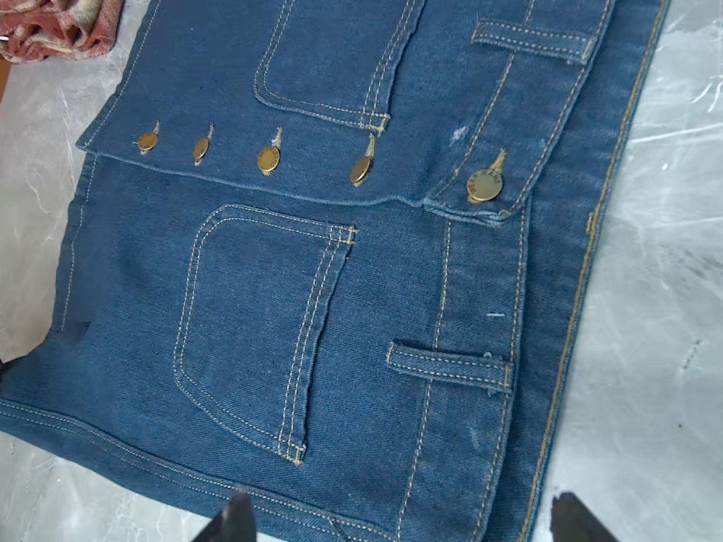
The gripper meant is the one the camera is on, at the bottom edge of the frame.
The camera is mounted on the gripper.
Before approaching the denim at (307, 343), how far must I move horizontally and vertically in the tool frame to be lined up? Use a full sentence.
The alignment correction needed for the denim at (307, 343) in the gripper's frame is 51 mm left and 38 mm down.
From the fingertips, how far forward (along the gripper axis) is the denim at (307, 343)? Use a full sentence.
The forward distance from the fingertips along the gripper's pointing direction to the denim is 123 mm.
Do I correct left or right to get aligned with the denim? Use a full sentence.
Horizontally, the denim is offset from the gripper to the left.
